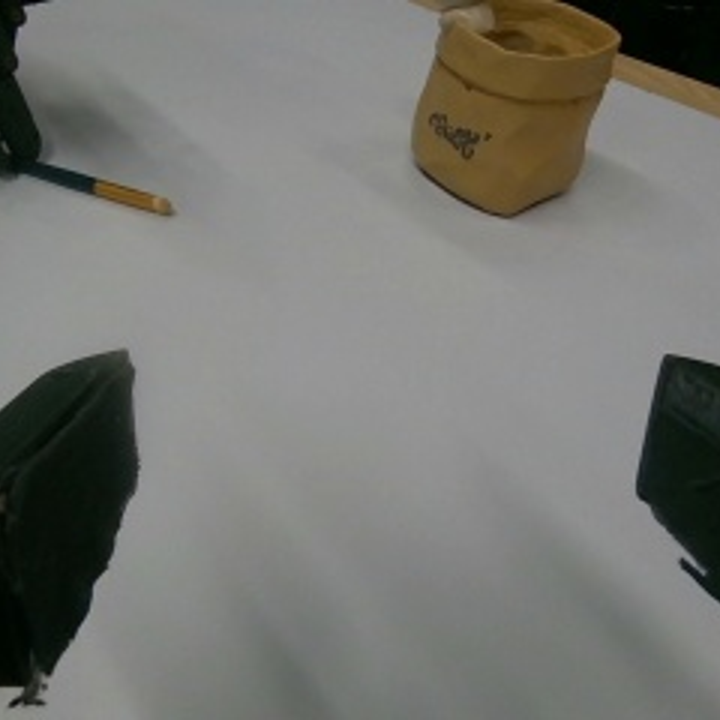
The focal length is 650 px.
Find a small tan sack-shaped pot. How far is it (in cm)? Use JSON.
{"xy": [511, 97], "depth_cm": 27.4}
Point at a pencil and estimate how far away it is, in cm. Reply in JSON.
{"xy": [64, 178], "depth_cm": 32.9}
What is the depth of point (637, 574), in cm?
18.8
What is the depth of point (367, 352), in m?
0.25
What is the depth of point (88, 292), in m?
0.27
